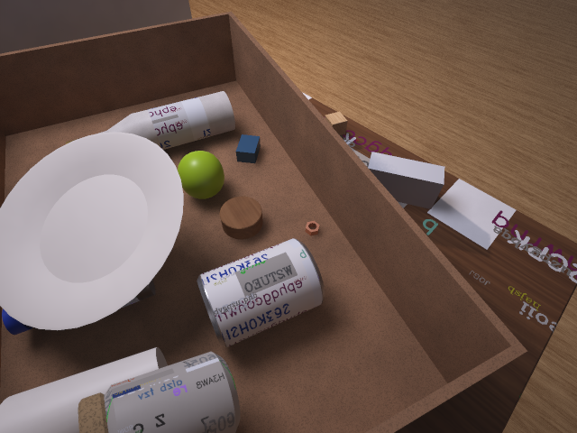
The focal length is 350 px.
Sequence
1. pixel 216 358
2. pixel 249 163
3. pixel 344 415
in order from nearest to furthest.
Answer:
pixel 216 358
pixel 344 415
pixel 249 163

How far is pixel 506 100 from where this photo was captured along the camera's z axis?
1.771 meters

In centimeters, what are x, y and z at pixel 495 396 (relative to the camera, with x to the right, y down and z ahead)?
(19.7, 17.1, 33.5)

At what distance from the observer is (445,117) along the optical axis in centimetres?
167.8

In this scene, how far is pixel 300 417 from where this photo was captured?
0.320 m

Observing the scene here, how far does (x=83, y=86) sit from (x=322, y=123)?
0.404 m

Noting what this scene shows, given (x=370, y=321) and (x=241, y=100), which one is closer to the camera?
(x=370, y=321)

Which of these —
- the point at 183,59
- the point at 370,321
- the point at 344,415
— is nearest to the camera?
the point at 344,415

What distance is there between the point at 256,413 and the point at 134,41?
1.765 ft

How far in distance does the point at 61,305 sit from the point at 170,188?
0.142 meters

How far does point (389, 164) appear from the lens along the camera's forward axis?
0.460 meters

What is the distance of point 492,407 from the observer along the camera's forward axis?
0.329 metres

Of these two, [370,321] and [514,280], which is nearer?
[370,321]

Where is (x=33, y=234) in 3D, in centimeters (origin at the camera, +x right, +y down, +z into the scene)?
(-25.9, 1.8, 35.9)

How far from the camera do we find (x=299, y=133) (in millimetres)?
465

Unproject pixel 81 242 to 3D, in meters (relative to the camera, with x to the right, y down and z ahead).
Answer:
(-0.204, 0.025, 0.348)

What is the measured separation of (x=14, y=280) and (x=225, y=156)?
0.299 meters

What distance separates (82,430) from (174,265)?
215 mm

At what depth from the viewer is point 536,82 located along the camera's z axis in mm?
1877

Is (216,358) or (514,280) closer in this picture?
(216,358)

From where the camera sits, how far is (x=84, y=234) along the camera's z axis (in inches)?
13.83

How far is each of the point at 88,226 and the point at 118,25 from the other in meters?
0.514

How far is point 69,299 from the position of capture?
0.319 m
